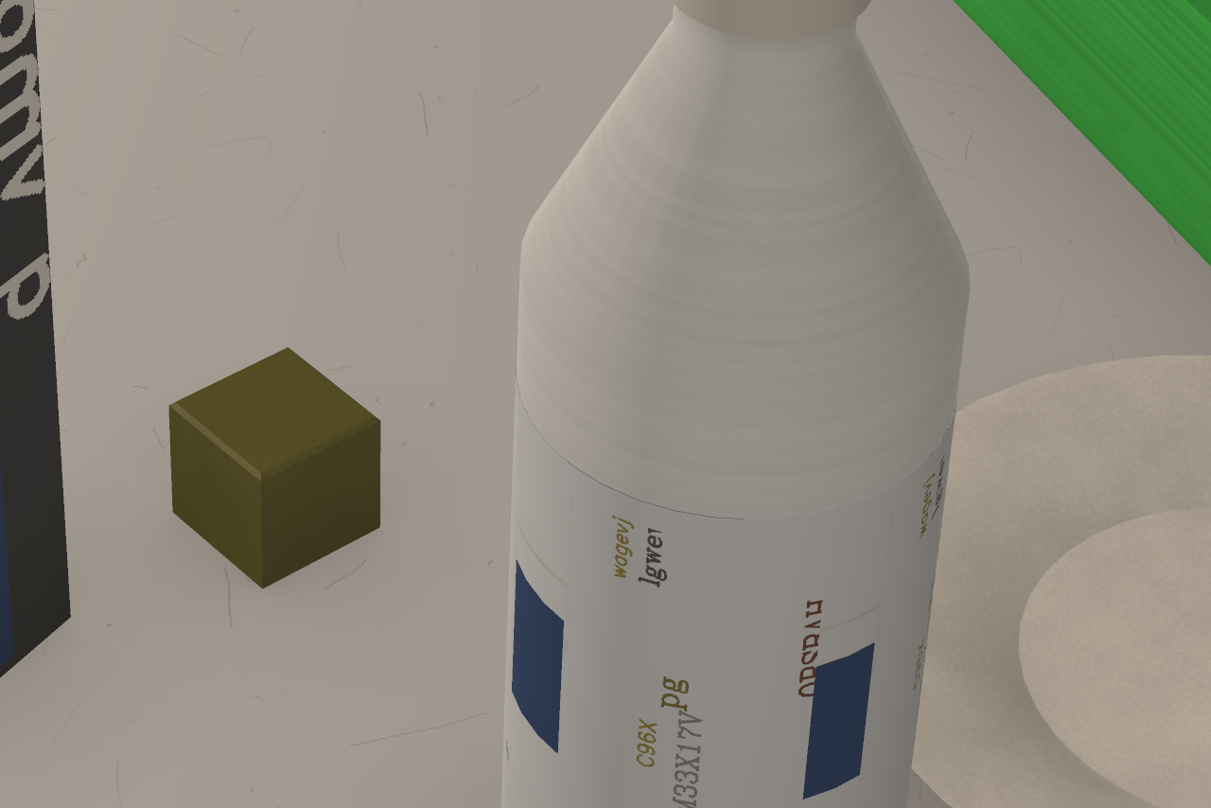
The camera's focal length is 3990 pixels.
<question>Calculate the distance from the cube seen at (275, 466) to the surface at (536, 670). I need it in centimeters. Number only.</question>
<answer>12.7</answer>
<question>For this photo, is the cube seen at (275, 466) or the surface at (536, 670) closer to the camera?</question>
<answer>surface at (536, 670)</answer>
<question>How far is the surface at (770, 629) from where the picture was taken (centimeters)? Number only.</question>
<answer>59.3</answer>
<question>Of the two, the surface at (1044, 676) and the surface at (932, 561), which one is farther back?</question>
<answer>surface at (1044, 676)</answer>
